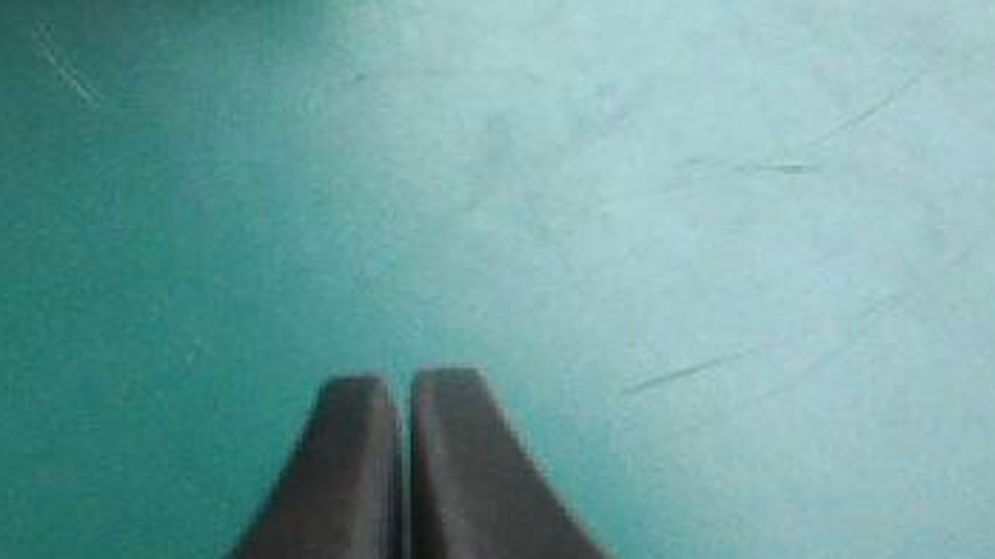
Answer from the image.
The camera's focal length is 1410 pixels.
### How far laterally do the gripper fingers have to travel to be aligned with the teal-green cover located at [768, 67]? Answer in a sentence.
Taken left-right from the claw, the teal-green cover located at [768, 67] is located 5.4 cm to the right.

### Tell me whether the teal-green cover located at [768, 67] is above or below the gripper axis in the wrist view, and how far. Answer in a sentence.
From the hand camera's perspective, the teal-green cover located at [768, 67] is offset from the gripper centerline by 0.6 cm up.

